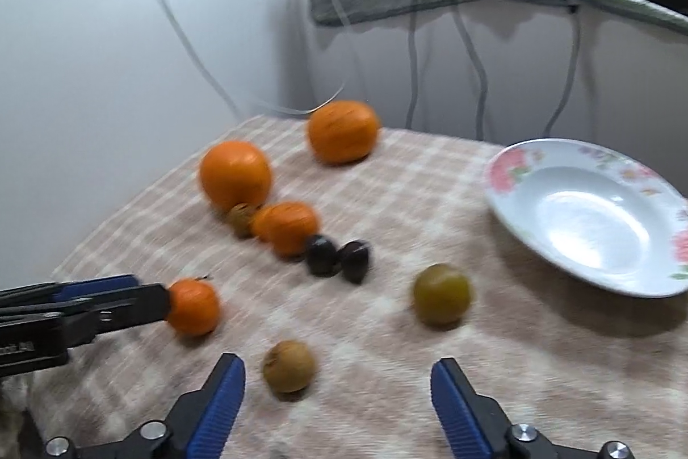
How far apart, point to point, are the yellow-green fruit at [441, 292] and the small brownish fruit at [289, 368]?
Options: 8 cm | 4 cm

8 cm

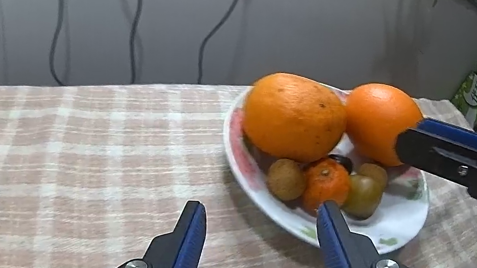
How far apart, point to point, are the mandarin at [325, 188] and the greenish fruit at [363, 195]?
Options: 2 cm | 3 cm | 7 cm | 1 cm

3 cm

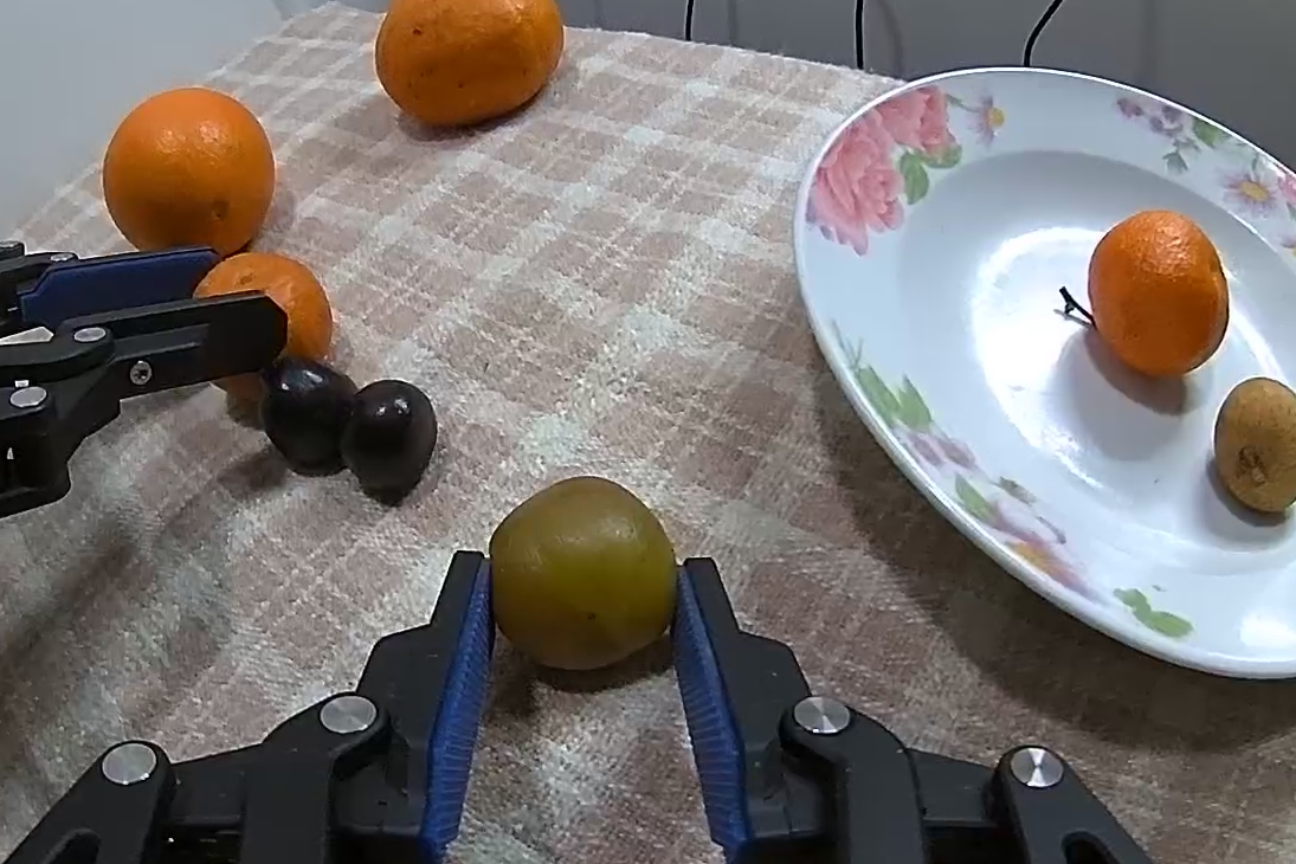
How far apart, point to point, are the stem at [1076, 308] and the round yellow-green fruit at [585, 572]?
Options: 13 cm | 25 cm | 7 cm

13 cm

